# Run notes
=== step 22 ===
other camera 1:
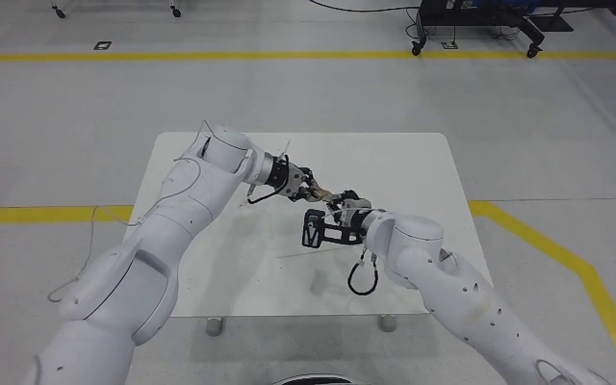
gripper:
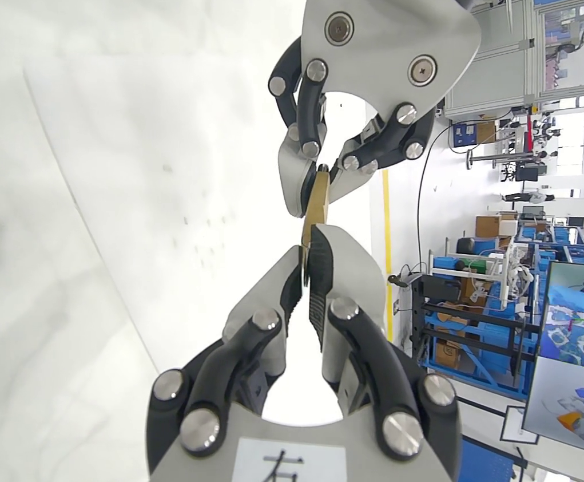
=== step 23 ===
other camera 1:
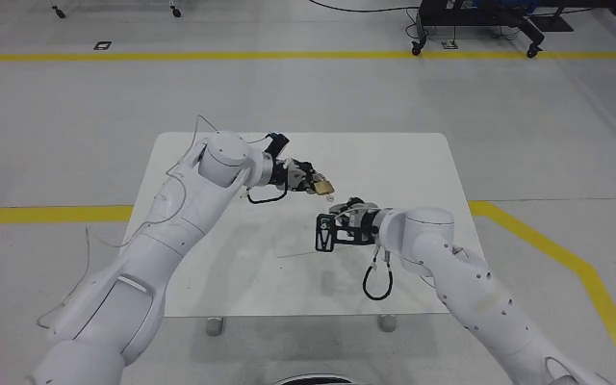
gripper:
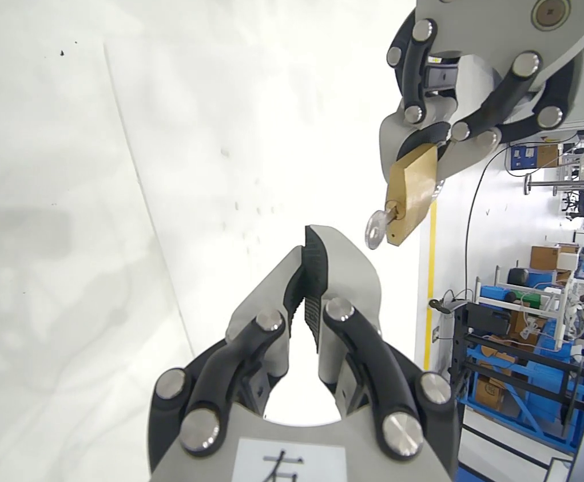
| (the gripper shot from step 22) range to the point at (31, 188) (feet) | 0.6 |
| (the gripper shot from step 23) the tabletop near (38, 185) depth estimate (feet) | 0.6 |
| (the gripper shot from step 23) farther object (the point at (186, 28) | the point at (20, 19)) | point at (186, 28) |
